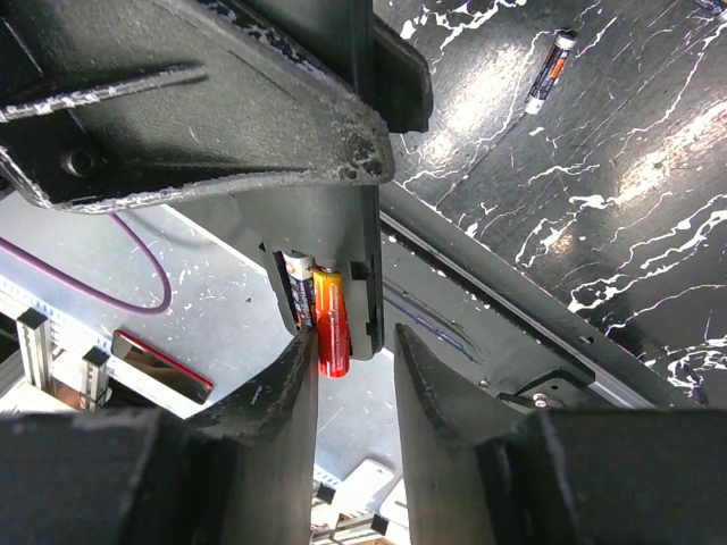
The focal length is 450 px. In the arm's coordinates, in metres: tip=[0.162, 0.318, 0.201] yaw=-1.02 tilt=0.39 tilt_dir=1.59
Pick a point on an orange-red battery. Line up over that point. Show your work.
Orange-red battery: pixel (332, 320)
Spot straight below the gripper: (362, 335)
Gap right in the picture: about -0.006 m
Gap up in the picture: about 0.013 m
Picture right, in the arm's axes = (cos(yaw), sin(yaw)) = (cos(-1.02), sin(-1.02)) = (0.523, -0.852)
Picture up, in the arm's axes = (-sin(yaw), cos(yaw)) = (0.852, 0.523)
Move = gap right * picture right + gap up * picture up = -0.006 * (0.523, -0.852) + 0.013 * (0.852, 0.523) = (0.008, 0.012) m
Goal = tip + move = (0.162, 0.318) + (0.008, 0.012) = (0.170, 0.330) m
Length of the move = sqrt(0.008^2 + 0.012^2) = 0.014 m
Lined up already (within 0.02 m)? 0.014 < 0.02, so yes
